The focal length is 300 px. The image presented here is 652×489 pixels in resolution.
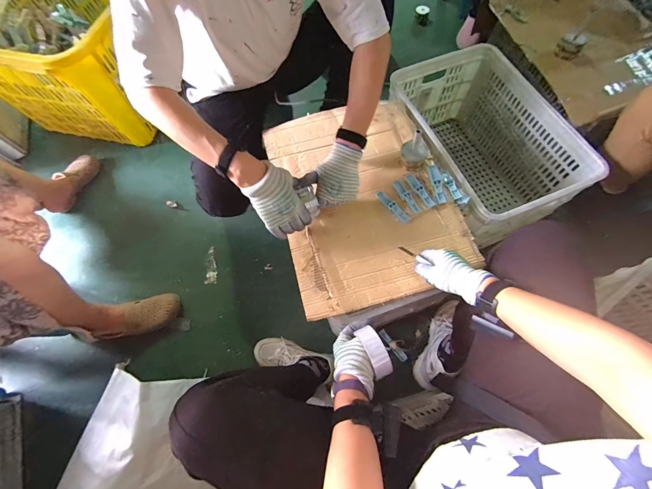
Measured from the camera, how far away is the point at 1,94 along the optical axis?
1.013 metres

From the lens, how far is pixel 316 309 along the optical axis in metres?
0.603

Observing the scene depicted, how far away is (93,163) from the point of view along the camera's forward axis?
106.9cm

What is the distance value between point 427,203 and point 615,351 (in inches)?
16.37

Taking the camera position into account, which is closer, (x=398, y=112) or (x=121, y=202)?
(x=398, y=112)

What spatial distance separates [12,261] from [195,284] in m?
0.425

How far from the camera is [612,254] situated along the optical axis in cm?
121.1

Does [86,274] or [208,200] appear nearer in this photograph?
[208,200]

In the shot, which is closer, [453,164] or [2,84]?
[453,164]

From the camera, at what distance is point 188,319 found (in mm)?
878

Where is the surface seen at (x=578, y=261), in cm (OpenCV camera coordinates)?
(42.8, 2.9, 50.4)

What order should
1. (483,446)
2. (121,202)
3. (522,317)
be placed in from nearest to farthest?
(483,446), (522,317), (121,202)

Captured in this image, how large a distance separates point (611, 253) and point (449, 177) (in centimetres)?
102.0

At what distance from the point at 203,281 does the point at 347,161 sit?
0.590 metres

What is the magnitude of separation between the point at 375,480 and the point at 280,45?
86.1 centimetres

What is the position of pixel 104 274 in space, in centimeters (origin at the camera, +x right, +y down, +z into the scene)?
(-70.2, 9.5, 94.2)

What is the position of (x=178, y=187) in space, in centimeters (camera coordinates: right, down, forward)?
(-51.9, -20.2, 105.1)

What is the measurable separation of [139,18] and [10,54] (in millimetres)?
630

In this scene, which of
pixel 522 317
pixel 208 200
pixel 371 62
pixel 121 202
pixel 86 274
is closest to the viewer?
pixel 522 317

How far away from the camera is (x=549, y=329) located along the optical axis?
41.4 centimetres

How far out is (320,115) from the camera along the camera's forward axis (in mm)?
793

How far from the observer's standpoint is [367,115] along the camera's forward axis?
2.090 ft

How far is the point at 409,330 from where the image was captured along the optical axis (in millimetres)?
860
